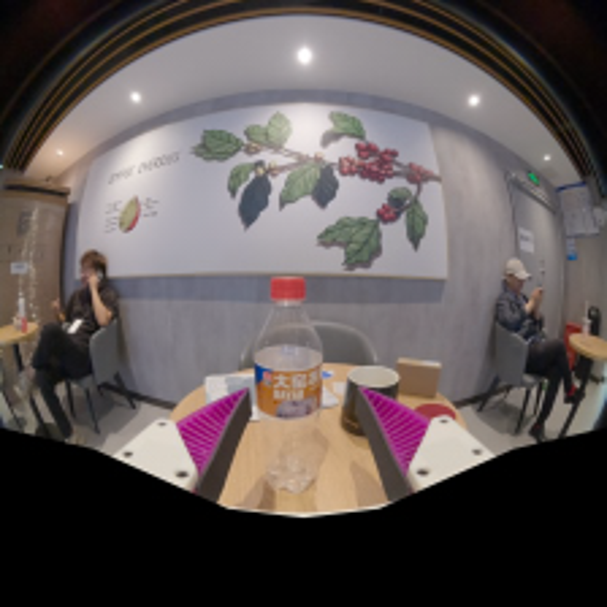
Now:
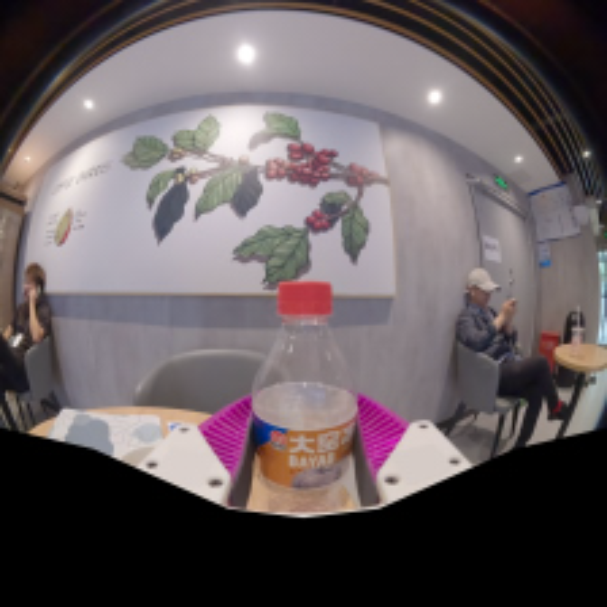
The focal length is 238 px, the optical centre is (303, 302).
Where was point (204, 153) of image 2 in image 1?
[280, 148]
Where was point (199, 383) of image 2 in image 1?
hidden
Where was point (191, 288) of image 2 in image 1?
[279, 269]
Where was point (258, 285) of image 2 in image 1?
[339, 267]
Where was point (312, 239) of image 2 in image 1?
[383, 229]
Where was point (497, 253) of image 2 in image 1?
[530, 244]
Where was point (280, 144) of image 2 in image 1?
[349, 143]
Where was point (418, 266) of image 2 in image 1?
[466, 254]
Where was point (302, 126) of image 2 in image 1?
[365, 126]
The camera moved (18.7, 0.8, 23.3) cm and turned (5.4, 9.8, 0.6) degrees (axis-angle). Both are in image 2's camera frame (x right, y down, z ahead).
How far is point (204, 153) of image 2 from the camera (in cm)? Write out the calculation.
Same point in image 1: (280, 148)
Lens distortion: too large to triangulate
Estimated depth ~ 104.9 cm
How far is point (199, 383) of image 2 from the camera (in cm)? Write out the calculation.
Same point in image 1: hidden, so can't triangulate
Estimated depth ~ 96.2 cm
